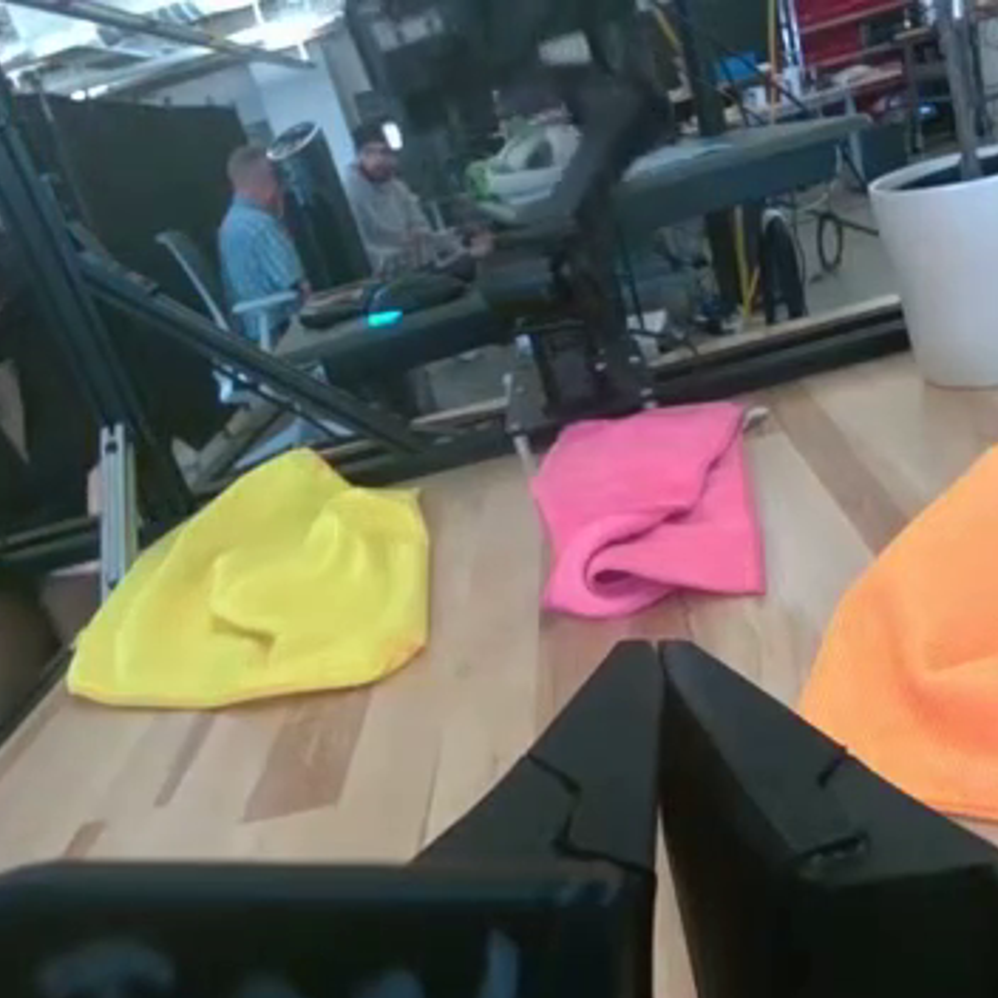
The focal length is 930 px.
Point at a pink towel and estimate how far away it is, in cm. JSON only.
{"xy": [639, 486], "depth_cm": 59.3}
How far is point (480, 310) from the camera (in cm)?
107.9
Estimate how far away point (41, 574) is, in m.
0.805
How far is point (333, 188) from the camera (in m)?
1.918
